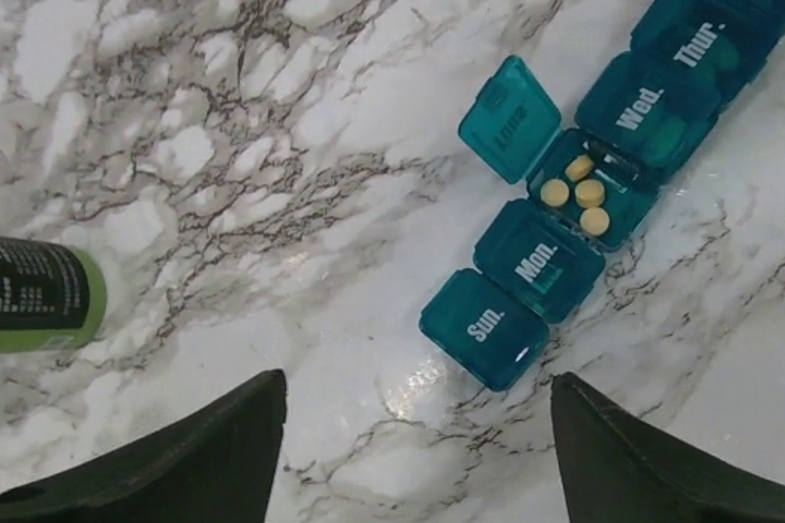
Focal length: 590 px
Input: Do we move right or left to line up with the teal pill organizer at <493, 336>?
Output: right
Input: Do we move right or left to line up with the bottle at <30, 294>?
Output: left
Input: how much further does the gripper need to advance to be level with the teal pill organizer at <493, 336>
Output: 3.8cm
